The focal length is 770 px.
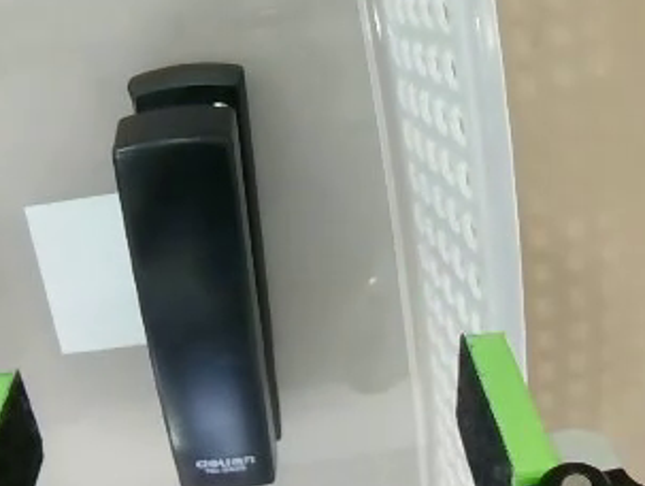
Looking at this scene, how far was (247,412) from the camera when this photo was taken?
20.5 cm

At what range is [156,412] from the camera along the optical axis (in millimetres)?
246

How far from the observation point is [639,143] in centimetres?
23.4

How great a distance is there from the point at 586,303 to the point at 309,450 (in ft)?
0.34

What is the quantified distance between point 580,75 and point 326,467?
151 millimetres

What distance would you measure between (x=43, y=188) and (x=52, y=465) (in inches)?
3.97

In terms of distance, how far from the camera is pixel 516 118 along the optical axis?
22.7cm

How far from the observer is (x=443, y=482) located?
25.1 cm

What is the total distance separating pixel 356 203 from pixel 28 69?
103 millimetres

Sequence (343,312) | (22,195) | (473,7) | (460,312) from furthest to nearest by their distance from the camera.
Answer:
(343,312), (22,195), (460,312), (473,7)

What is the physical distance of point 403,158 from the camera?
220 mm

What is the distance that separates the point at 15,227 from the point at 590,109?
17.9 cm

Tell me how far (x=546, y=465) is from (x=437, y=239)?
101mm

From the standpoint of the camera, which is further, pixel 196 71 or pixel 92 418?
pixel 92 418

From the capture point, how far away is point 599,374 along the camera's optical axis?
0.26 m

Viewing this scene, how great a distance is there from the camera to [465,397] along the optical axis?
0.460ft

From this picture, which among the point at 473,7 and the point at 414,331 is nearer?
the point at 473,7

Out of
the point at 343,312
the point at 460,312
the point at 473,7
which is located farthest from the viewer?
the point at 343,312

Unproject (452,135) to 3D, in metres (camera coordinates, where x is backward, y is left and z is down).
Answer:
(-0.170, -0.029, -0.023)

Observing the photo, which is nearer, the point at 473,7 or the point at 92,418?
the point at 473,7

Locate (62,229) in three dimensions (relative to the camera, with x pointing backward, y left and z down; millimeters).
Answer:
(-221, 77, -3)

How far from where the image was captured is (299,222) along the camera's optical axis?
22.8 cm

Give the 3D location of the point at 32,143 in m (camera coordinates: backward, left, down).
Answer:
(-0.212, 0.084, -0.028)
